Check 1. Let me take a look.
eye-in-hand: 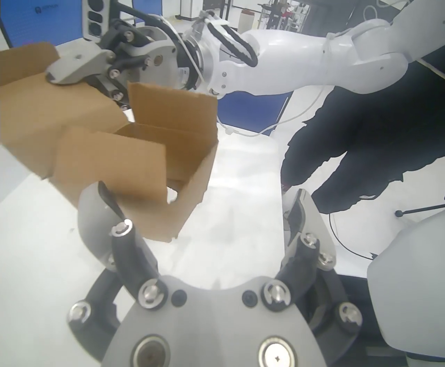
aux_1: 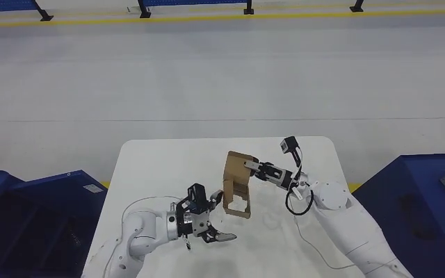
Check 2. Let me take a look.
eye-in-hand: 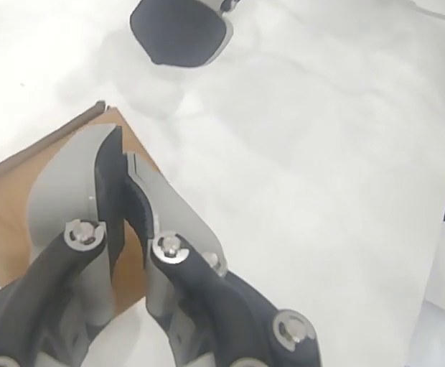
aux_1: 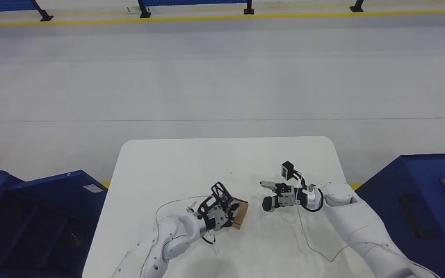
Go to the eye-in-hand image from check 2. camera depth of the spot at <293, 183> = 0.279 meters
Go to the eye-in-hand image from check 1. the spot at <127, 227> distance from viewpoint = 0.077 meters
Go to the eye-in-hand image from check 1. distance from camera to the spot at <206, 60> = 0.219 meters
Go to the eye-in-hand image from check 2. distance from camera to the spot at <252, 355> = 0.071 meters
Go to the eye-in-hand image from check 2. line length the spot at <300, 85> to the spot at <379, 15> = 0.140 meters
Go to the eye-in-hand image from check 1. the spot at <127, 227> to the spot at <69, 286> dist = 0.294 meters
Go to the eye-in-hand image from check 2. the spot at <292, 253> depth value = 0.263 meters
